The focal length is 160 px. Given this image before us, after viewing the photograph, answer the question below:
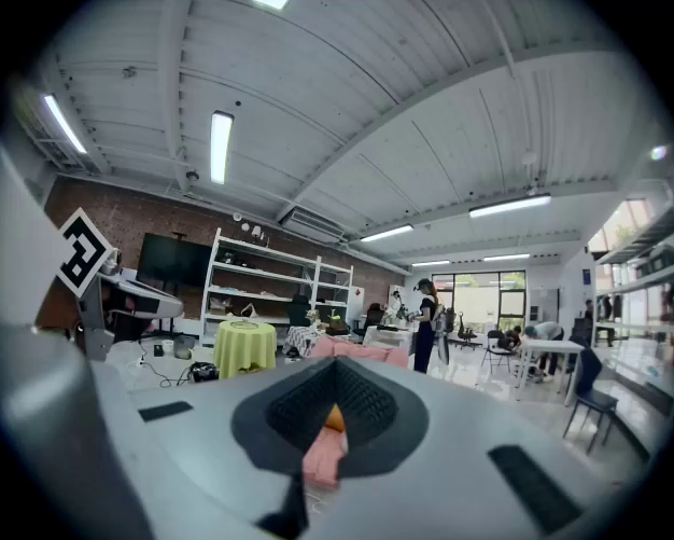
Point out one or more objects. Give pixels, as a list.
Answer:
- pink seat [321, 456]
- pillow [334, 417]

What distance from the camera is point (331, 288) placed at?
4231 millimetres

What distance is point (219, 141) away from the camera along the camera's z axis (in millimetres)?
1170

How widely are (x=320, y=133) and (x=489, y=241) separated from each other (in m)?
4.322

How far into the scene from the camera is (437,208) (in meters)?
2.507

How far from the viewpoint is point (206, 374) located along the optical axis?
4.111 ft

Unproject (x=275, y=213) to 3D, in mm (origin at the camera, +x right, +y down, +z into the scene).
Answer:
(-1377, -1251, 3422)

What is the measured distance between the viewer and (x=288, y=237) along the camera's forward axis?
3636 millimetres

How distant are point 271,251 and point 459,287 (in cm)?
553.9

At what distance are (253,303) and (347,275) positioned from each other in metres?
2.259

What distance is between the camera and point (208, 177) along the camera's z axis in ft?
7.112

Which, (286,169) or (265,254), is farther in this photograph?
(265,254)

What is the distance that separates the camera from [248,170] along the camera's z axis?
83.86 inches

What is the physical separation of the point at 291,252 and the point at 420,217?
9.215 feet

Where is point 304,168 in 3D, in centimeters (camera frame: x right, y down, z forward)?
(-46.5, -143.0, 208.1)

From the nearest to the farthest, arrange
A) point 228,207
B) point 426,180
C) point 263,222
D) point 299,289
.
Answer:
point 426,180
point 228,207
point 263,222
point 299,289

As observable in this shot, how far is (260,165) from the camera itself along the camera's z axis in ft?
6.632

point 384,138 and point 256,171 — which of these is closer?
point 384,138
